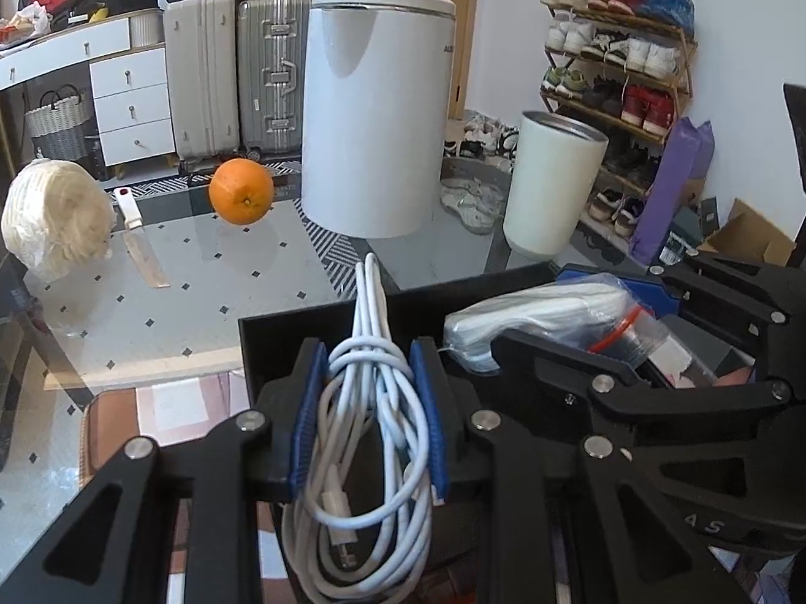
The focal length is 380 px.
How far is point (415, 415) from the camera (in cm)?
9.1
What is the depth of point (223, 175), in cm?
32.9
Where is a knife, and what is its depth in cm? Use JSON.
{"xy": [135, 241], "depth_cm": 32.2}
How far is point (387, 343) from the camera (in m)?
0.11
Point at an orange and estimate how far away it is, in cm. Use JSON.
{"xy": [241, 188], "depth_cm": 32.5}
